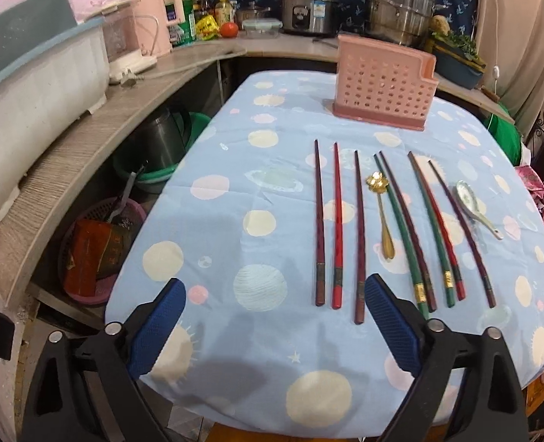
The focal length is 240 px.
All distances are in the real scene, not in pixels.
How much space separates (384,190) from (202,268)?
230 millimetres

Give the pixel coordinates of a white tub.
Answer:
(30,114)

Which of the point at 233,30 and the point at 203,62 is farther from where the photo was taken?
the point at 233,30

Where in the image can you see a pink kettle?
[157, 18]

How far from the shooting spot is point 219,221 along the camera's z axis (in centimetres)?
25.0

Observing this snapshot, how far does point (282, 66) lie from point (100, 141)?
1.941ft

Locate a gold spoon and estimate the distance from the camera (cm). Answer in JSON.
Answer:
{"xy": [382, 214], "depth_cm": 25.1}

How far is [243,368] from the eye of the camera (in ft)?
0.53

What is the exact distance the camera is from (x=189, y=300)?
0.20 metres

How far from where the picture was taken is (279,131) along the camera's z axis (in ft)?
1.15

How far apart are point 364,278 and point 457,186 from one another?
0.729 ft

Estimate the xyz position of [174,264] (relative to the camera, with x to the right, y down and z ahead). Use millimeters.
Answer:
(-98, 44, 220)

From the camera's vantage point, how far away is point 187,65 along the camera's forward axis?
428 mm

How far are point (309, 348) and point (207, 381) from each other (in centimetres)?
8.8

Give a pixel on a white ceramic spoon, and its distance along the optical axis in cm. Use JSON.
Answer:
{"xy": [475, 207], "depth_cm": 24.5}

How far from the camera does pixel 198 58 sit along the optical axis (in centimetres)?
45.7

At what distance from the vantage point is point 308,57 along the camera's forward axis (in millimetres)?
562

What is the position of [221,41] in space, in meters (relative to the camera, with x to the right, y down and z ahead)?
(-0.197, -0.690, 0.703)

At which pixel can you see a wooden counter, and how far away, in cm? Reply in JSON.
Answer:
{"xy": [80, 161], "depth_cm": 22.6}

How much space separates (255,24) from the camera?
63.8 centimetres

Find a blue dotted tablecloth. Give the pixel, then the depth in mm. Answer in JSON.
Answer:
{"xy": [234, 230], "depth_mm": 244}

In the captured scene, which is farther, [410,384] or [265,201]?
[265,201]
